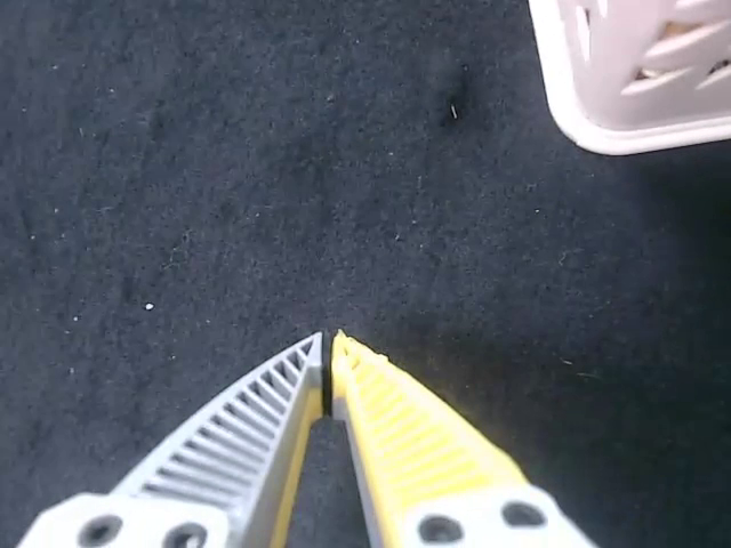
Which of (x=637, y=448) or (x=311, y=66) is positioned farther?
(x=311, y=66)

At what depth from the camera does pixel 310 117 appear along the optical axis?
0.17m

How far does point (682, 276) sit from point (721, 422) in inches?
1.50

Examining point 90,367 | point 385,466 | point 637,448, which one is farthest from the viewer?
point 90,367

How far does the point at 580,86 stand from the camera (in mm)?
141

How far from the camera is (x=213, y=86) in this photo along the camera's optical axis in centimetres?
17.8

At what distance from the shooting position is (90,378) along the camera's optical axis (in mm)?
163

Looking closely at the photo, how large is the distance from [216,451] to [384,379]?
0.126ft

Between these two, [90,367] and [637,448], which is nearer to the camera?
[637,448]

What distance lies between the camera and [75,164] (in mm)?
181

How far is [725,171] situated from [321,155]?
116 mm

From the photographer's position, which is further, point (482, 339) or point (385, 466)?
point (482, 339)

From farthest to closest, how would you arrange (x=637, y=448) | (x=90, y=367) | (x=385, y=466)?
(x=90, y=367) → (x=637, y=448) → (x=385, y=466)

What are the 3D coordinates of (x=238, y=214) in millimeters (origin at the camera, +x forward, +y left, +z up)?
(166, 37, 17)

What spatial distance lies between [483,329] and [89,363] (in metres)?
0.12

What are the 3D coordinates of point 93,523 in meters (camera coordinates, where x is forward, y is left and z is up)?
(0.071, 0.036, -0.035)

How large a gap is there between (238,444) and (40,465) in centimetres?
10.7

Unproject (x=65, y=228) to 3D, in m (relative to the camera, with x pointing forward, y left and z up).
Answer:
(0.176, 0.097, 0.013)

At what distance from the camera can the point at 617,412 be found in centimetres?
13.5

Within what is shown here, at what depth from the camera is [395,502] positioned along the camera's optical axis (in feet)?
0.27

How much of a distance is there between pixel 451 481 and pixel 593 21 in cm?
10.8

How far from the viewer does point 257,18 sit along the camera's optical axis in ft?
0.59

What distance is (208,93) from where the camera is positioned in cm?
17.8
